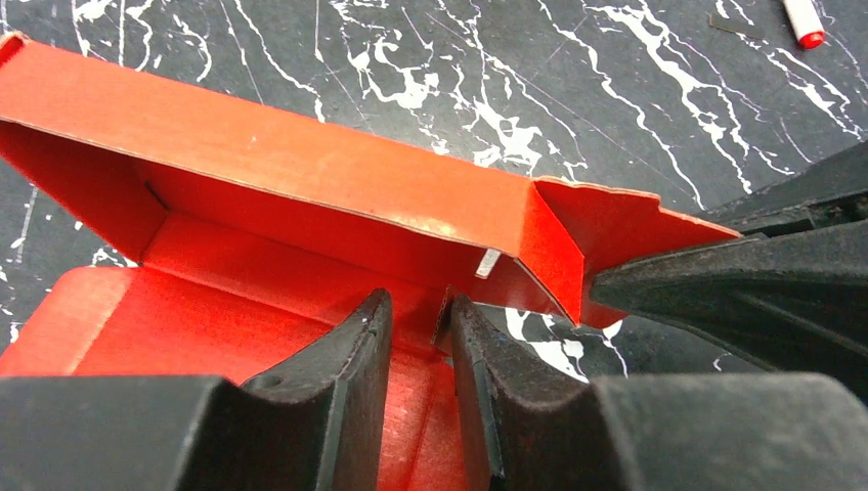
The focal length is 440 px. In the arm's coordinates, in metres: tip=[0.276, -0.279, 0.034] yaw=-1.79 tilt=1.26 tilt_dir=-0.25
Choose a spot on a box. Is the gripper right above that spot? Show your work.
Box: pixel (257, 266)
Going straight down, the gripper lands at: (418, 302)
Gap right in the picture ≈ -0.059 m
Gap up in the picture ≈ 0.016 m
Picture right, in the arm's axes = (cos(yaw), sin(yaw)) = (cos(-1.79), sin(-1.79)) = (-0.217, -0.976)
Picture up, in the arm's axes = (-sin(yaw), cos(yaw)) = (0.976, -0.217)
Move = gap right * picture right + gap up * picture up = -0.059 * (-0.217, -0.976) + 0.016 * (0.976, -0.217) = (0.028, 0.054) m
Target = tip + move = (0.276, -0.279) + (0.028, 0.054) = (0.304, -0.225) m
Length of the move = sqrt(0.028^2 + 0.054^2) = 0.061 m
Lined up (within 0.02 m)? 0.061 >= 0.02, so no
